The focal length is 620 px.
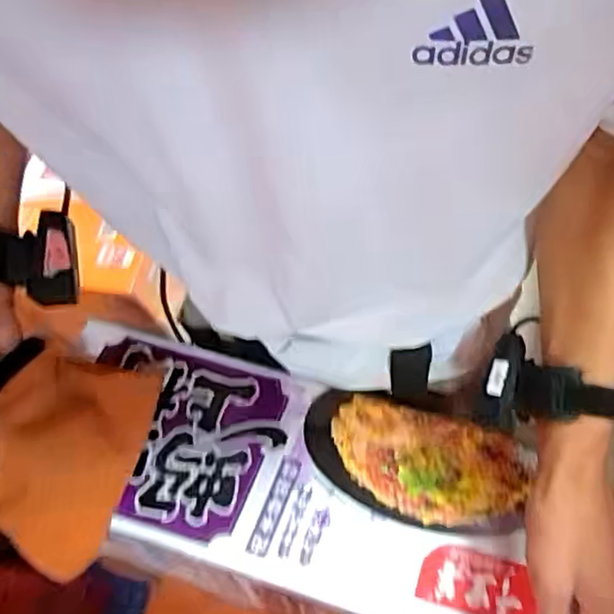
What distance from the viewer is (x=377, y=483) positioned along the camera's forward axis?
52.2 centimetres

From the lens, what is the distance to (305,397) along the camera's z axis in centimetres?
56.8

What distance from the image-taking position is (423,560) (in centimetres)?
48.2

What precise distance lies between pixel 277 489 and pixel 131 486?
0.388 ft

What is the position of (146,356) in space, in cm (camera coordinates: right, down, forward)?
(-14.5, 4.5, 61.5)

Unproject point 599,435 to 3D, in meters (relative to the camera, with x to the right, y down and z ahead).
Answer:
(0.186, 0.081, 0.374)

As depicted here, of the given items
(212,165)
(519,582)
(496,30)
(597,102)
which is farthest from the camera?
(519,582)

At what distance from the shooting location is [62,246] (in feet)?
1.638

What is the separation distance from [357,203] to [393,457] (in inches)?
10.95

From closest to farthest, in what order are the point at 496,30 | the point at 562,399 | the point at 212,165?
the point at 496,30
the point at 212,165
the point at 562,399

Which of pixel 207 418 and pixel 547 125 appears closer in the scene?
pixel 547 125

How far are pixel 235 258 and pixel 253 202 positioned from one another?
6.9 cm

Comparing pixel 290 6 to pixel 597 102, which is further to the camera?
pixel 597 102

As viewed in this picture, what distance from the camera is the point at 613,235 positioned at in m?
0.370

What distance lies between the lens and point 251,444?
554 mm

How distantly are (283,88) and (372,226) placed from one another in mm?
101

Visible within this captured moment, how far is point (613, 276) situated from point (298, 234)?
0.199 metres

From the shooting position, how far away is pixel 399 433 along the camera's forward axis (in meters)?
0.542

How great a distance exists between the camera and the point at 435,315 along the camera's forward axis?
17.21 inches

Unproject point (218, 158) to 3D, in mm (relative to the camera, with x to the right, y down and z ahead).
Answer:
(-42, -75, 320)

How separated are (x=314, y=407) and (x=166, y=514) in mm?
146

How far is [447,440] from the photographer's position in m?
0.535
